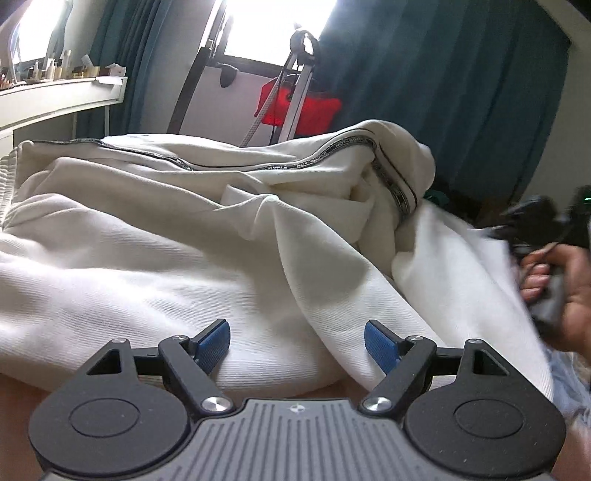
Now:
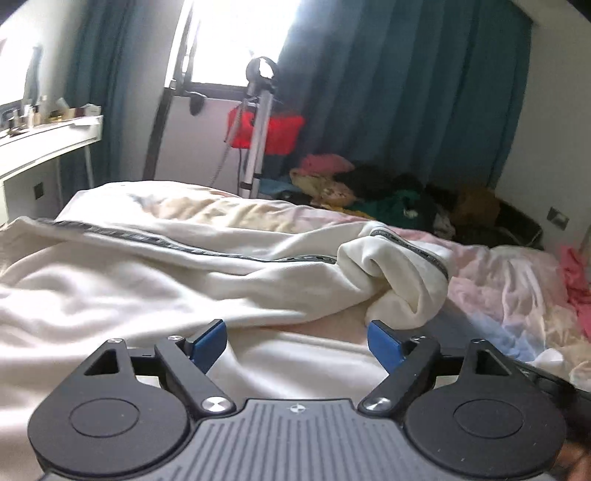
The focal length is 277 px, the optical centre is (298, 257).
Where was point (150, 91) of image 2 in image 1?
[180, 58]
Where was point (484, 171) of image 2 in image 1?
[510, 184]
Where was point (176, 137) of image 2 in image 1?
[201, 107]
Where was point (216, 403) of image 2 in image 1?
on the gripper
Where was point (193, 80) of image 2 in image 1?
[226, 52]
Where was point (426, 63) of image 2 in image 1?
[467, 67]
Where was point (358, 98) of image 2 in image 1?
[395, 91]
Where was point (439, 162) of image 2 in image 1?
[468, 169]
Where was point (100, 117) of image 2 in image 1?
[124, 78]
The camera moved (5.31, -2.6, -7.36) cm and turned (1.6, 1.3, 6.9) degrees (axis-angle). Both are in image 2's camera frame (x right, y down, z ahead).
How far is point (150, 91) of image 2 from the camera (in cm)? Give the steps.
Match in image 1: (180, 58)
Lens distortion: too large to triangulate
Depth by eye ≈ 134.7 cm
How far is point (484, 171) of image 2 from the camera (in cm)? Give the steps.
Match in image 1: (510, 184)
Lens distortion: too large to triangulate
Depth by eye ≈ 169.2 cm
